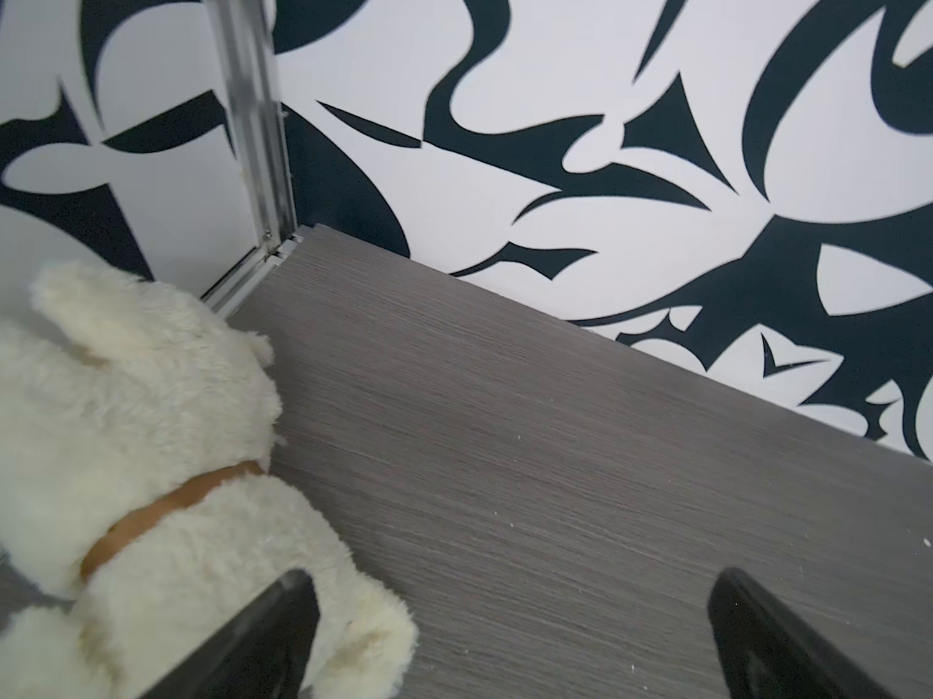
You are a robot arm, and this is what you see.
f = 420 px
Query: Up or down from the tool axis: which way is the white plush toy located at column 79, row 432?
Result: down
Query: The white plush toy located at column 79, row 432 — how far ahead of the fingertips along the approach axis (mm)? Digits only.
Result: 90
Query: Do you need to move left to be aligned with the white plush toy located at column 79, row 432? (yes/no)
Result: yes
